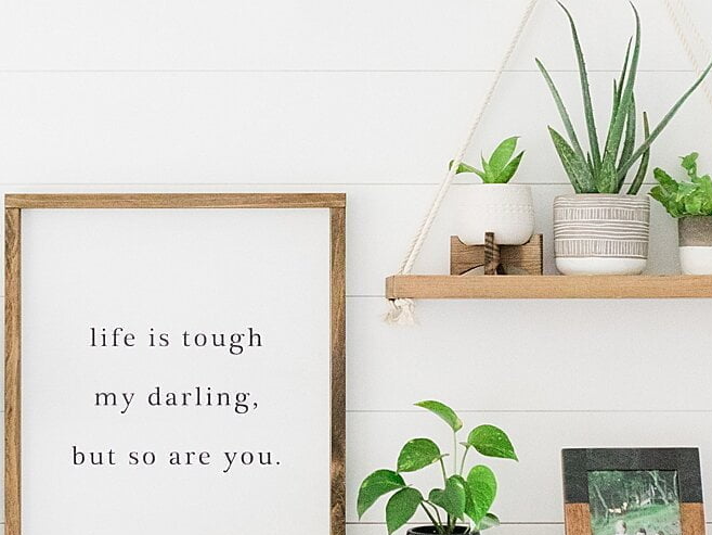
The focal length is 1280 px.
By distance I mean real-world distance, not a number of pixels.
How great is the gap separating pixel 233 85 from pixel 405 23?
186 millimetres

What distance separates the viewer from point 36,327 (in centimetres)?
128

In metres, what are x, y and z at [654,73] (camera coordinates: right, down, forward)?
(0.30, -0.20, 1.33)

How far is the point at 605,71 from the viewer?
1.32 m

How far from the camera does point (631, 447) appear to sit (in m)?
1.30

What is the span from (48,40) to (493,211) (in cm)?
48

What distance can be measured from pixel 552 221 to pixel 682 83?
0.19 metres

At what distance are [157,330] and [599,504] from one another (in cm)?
47

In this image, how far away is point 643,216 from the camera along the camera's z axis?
125 cm

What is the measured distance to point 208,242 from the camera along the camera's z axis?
1.29 metres

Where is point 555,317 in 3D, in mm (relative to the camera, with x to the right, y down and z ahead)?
(203, 51, 1321)

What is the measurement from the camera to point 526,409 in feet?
4.32

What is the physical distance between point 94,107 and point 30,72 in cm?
7

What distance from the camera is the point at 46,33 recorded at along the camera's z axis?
4.23 ft

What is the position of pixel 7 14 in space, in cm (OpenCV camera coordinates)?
(-35, -26, 129)

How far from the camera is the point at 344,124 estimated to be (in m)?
1.31

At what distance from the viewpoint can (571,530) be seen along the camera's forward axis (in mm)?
1238

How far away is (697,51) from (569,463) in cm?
44
